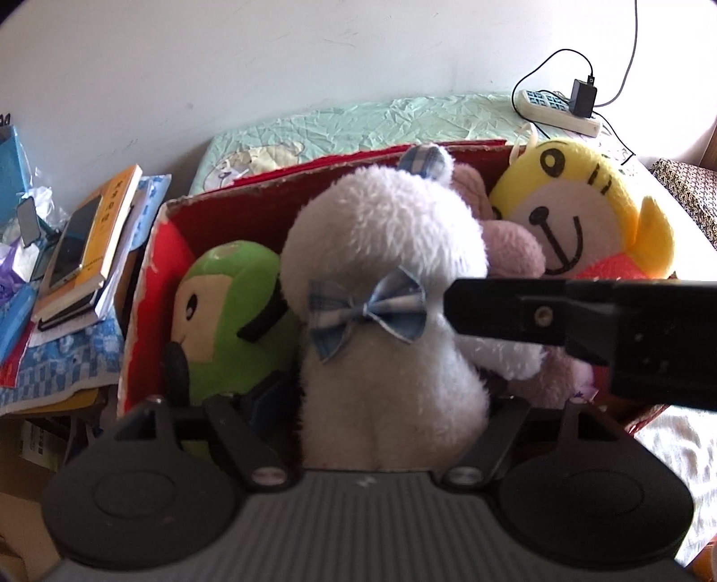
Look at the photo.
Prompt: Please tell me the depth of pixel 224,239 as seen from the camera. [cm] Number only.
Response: 21.1

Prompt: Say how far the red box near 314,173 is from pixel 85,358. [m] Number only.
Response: 0.341

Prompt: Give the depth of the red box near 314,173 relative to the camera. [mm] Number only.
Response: 190

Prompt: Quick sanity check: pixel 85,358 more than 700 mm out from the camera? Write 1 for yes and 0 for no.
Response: 0

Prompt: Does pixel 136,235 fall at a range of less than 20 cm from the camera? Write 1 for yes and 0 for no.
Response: 0

